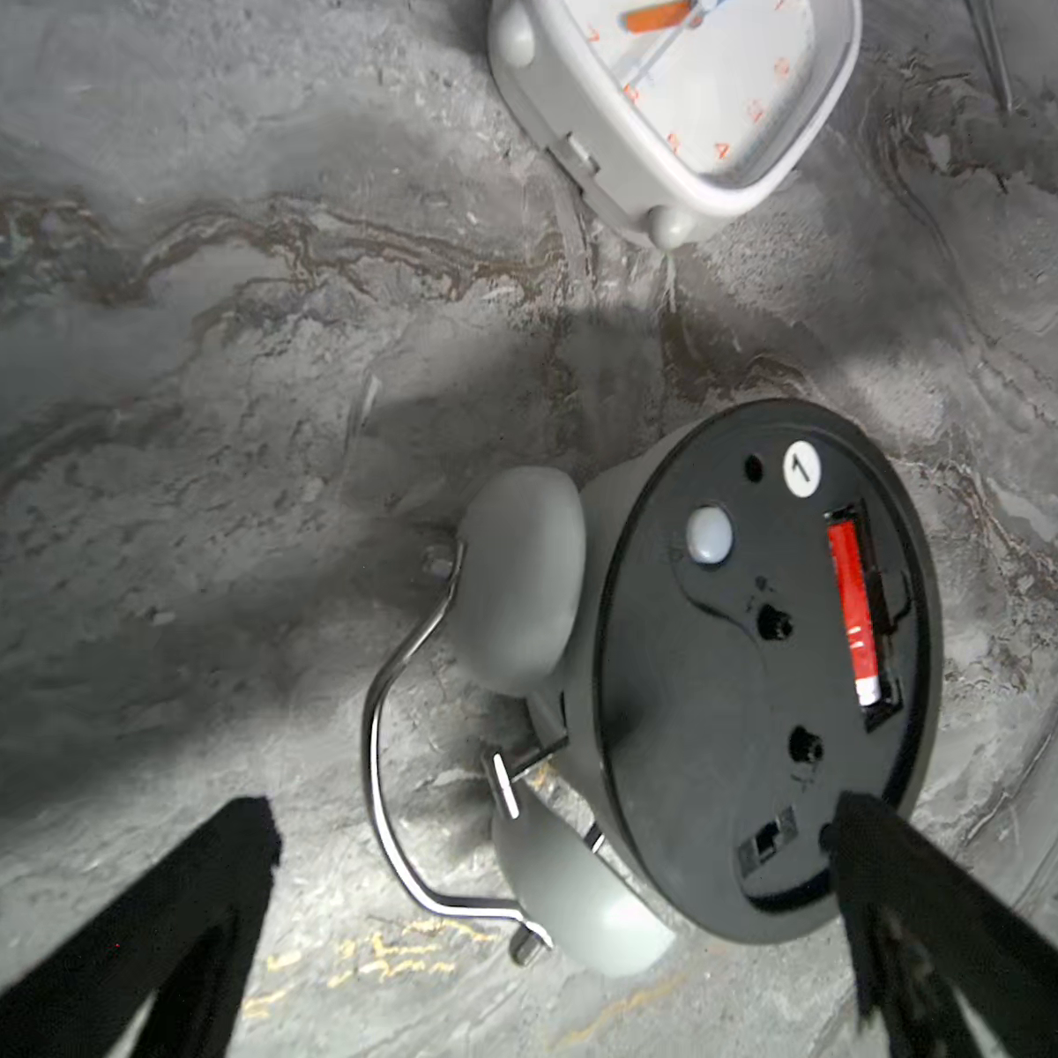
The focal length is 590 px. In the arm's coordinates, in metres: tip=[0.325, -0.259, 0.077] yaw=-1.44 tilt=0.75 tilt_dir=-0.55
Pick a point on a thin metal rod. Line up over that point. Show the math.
Thin metal rod: pixel (444, 905)
Where the gripper would land: (433, 734)
Offset right in the picture ~ 0.001 m
Offset up in the picture ~ -0.036 m
Picture right, in the arm's axes = (cos(yaw), sin(yaw)) = (cos(-1.44), sin(-1.44)) = (0.130, -0.991)
Picture up, in the arm's axes = (-sin(yaw), cos(yaw)) = (0.991, 0.130)
Move = offset right * picture right + offset up * picture up = 0.001 * (0.130, -0.991) + (-0.036) * (0.991, 0.130) = (-0.036, -0.006) m
New position = tip + move = (0.325, -0.259) + (-0.036, -0.006) = (0.289, -0.265) m
Distance to move = sqrt((-0.036)**2 + (-0.006)**2) = 0.036 m
Lined up before moving (within 0.02 m)? 0.036 >= 0.02, so no
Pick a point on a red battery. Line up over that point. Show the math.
Red battery: pixel (845, 538)
Where the gripper would land: (433, 734)
Offset right in the picture ~ 0.091 m
Offset up in the picture ~ 0.047 m
Picture right, in the arm's axes = (cos(yaw), sin(yaw)) = (cos(-1.44), sin(-1.44)) = (0.130, -0.991)
Picture up, in the arm's axes = (-sin(yaw), cos(yaw)) = (0.991, 0.130)
Move = offset right * picture right + offset up * picture up = 0.091 * (0.130, -0.991) + 0.047 * (0.991, 0.130) = (0.058, -0.084) m
New position = tip + move = (0.325, -0.259) + (0.058, -0.084) = (0.383, -0.343) m
Distance to move = sqrt(0.058**2 + (-0.084)**2) = 0.102 m
Lined up before moving (within 0.02 m)? 0.102 >= 0.02, so no
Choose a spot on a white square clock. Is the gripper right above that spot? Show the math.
White square clock: pixel (680, 97)
Where the gripper would land: (433, 734)
Offset right in the picture ~ 0.052 m
Offset up in the picture ~ 0.155 m
Picture right, in the arm's axes = (cos(yaw), sin(yaw)) = (cos(-1.44), sin(-1.44)) = (0.130, -0.991)
Picture up, in the arm's axes = (-sin(yaw), cos(yaw)) = (0.991, 0.130)
Move = offset right * picture right + offset up * picture up = 0.052 * (0.130, -0.991) + 0.155 * (0.991, 0.130) = (0.160, -0.031) m
New position = tip + move = (0.325, -0.259) + (0.160, -0.031) = (0.485, -0.290) m
Distance to move = sqrt(0.160**2 + (-0.031)**2) = 0.163 m
Lined up (within 0.02 m)? 0.163 >= 0.02, so no
